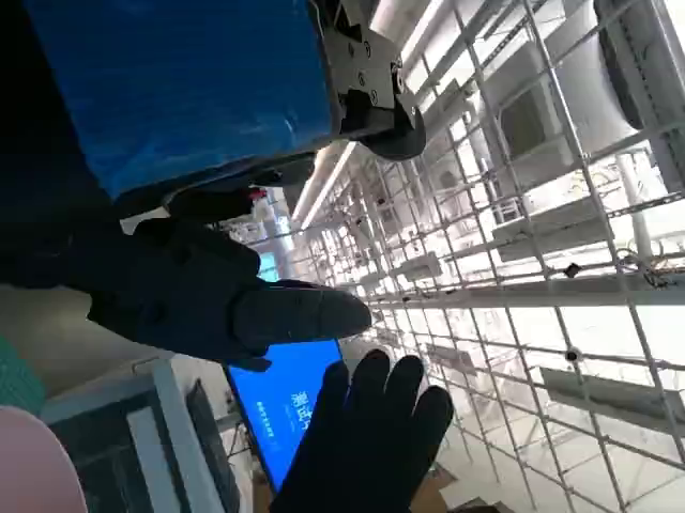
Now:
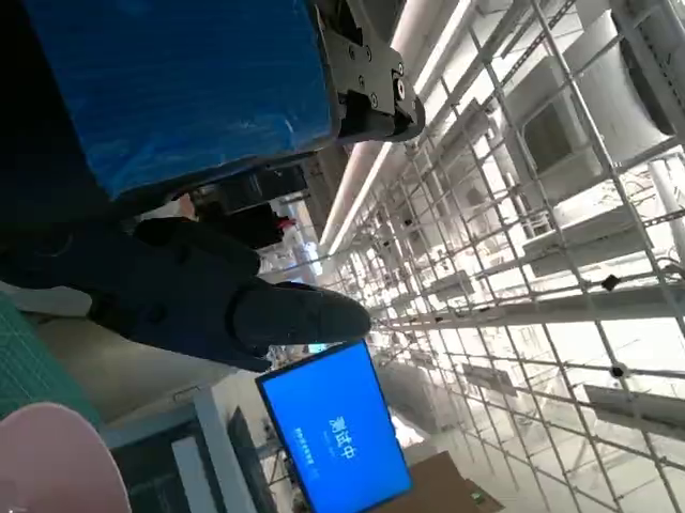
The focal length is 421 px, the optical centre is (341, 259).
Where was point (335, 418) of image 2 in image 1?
[297, 393]
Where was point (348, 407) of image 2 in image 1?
[312, 384]
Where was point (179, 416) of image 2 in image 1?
[135, 387]
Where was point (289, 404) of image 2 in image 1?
[251, 378]
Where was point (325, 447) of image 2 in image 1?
[286, 420]
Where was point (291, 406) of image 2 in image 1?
[253, 380]
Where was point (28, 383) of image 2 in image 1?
out of view
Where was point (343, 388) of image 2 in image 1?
[306, 363]
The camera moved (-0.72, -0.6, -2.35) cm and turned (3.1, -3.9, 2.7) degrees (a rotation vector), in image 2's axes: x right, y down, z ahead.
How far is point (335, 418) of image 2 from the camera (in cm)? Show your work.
Same point in image 1: (297, 393)
Lens distortion: small
Without the rotation = (297, 393) rotated by (-3.1, 3.9, -2.7) degrees = (332, 419)
Parallax in x = 332 - 335 = -3 px, too small to triangulate
Depth ≈ 127.1 cm
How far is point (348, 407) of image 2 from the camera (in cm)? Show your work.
Same point in image 1: (312, 384)
Lens distortion: small
Without the rotation = (312, 384) rotated by (-3.1, 3.9, -2.7) degrees = (347, 410)
Parallax in y = 410 - 407 = 3 px, too small to triangulate
Depth ≈ 128.3 cm
